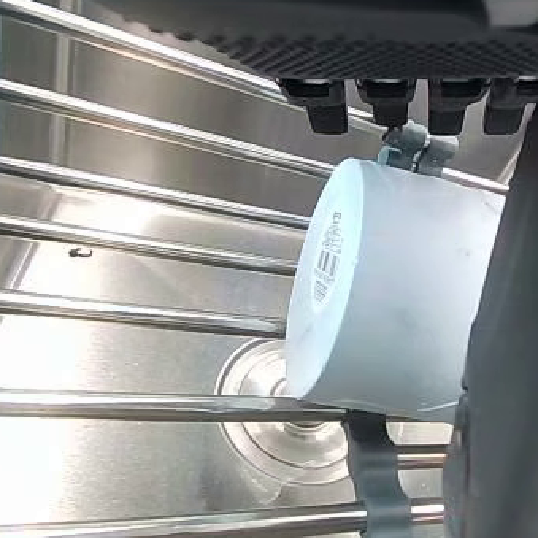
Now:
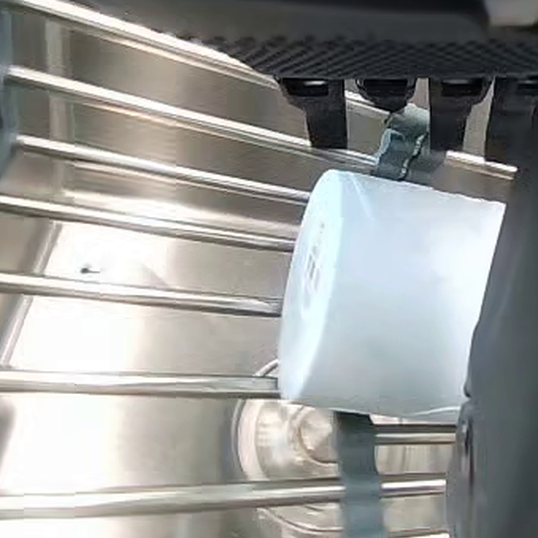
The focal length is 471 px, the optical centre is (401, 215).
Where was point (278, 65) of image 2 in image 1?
on the gripper
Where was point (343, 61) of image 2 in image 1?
on the gripper
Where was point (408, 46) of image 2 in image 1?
on the gripper
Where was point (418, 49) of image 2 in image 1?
on the gripper
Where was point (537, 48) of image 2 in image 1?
on the gripper
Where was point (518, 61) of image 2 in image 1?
on the gripper
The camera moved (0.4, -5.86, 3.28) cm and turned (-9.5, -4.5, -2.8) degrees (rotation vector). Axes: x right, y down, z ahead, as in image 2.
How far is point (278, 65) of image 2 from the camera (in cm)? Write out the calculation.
Match in image 1: it moves with the camera, so can't triangulate
Depth by eye ≈ 7.5 cm
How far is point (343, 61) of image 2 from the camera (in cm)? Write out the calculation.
Match in image 1: it moves with the camera, so can't triangulate
Depth by eye ≈ 7.0 cm
